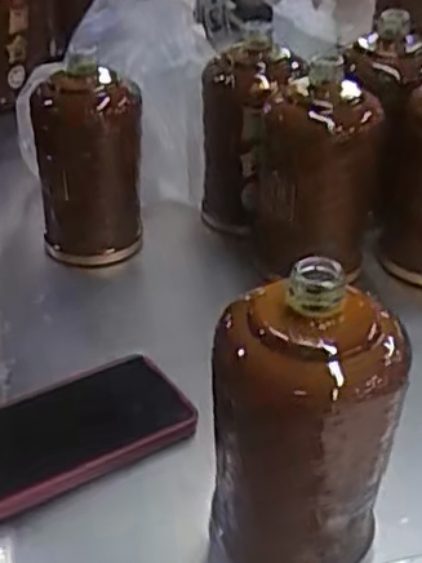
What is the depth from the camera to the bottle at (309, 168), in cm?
65.3
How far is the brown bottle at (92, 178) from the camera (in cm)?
70.3
